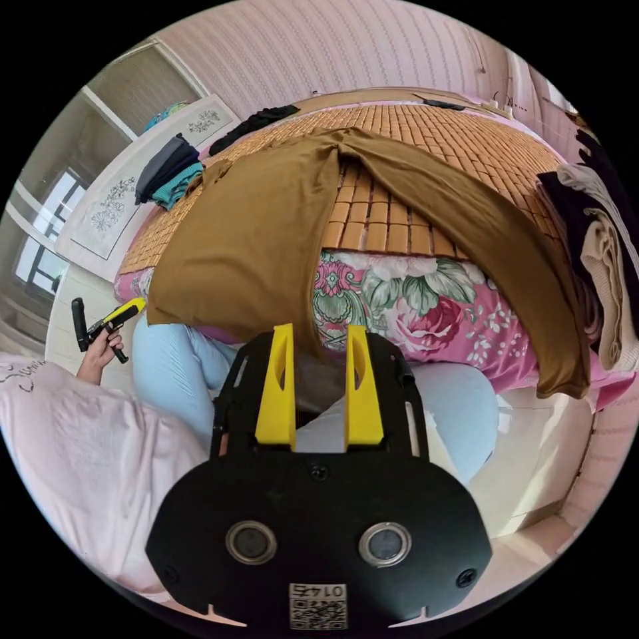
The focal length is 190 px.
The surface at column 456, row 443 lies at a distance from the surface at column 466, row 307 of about 11.5 centimeters.
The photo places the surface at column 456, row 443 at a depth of 10.0 centimeters.
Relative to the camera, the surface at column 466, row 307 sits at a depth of 13.9 centimeters.
